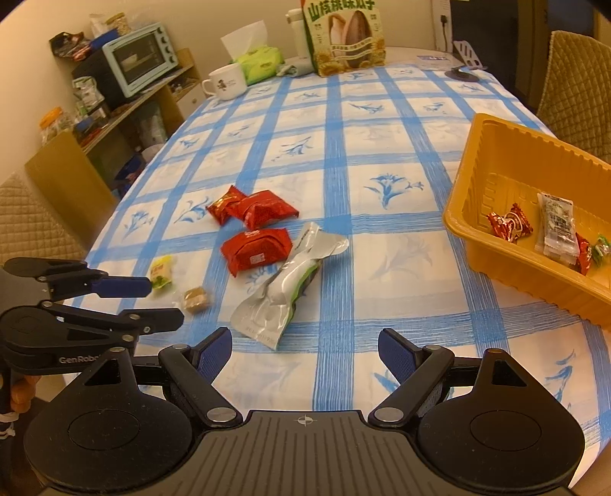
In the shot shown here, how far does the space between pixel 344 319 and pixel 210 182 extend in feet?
0.927

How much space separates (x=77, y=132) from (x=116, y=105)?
21.9 cm

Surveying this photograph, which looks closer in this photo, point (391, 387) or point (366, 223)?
point (391, 387)

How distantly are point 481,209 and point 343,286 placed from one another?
0.168 metres

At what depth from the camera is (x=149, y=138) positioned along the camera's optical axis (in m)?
1.157

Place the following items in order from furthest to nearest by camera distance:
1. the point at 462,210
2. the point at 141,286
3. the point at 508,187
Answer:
the point at 508,187 → the point at 141,286 → the point at 462,210

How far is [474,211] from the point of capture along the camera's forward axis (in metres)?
0.221

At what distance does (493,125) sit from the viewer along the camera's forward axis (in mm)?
249

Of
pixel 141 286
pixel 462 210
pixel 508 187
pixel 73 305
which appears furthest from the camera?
pixel 73 305

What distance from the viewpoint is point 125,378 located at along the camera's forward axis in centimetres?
6.3

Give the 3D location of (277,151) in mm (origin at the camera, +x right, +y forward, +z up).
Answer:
(-38, 396, 165)

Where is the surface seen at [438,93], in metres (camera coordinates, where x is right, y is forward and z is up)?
(0.262, 0.440, 0.333)

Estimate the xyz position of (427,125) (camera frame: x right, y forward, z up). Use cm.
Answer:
(18.6, 36.9, 21.0)

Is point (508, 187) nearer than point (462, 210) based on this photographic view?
No

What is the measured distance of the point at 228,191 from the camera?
33.4 centimetres

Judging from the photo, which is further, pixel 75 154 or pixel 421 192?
pixel 75 154

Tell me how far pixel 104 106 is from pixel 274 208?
42.96 inches

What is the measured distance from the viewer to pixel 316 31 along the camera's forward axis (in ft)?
1.596

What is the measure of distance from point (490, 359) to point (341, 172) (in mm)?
294

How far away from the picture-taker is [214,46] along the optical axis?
1104mm

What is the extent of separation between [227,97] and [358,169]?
49.8 centimetres

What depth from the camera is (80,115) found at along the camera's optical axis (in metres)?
0.840

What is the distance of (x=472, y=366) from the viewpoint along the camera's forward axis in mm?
77
